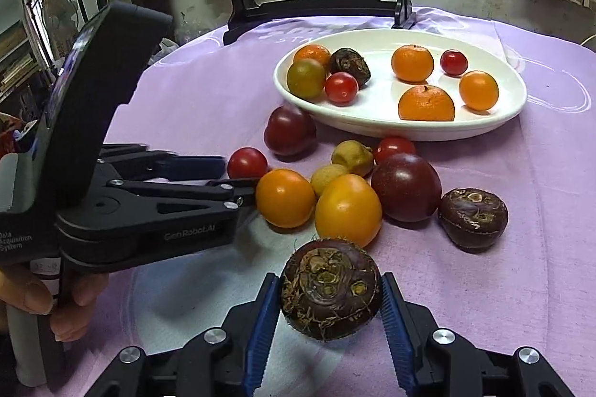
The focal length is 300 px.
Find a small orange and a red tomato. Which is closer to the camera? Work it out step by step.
Small orange: at (431, 104), depth ≈ 19.6 cm
Red tomato: at (341, 86), depth ≈ 24.8 cm
Compare the depths: 19.6 < 24.8
Answer: small orange
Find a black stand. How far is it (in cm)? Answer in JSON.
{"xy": [247, 15], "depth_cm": 52.6}
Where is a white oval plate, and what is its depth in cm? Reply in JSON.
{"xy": [380, 123], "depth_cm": 18.9}
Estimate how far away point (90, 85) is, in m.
0.070
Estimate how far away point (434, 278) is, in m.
0.147
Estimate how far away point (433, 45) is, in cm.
33.0
